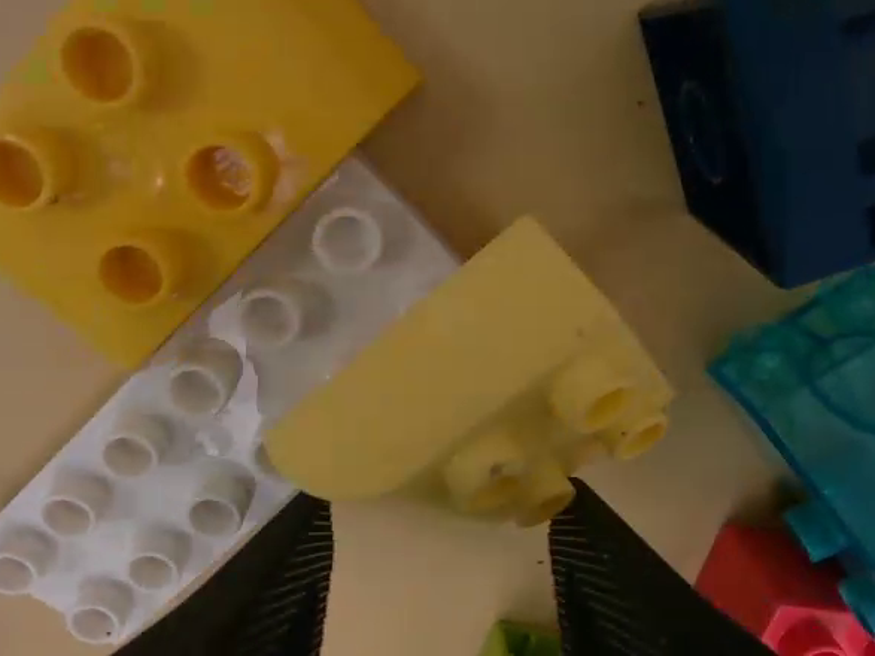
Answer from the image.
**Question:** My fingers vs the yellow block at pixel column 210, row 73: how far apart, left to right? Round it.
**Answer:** 3 centimeters to the left

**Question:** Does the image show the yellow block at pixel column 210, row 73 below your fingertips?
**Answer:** no

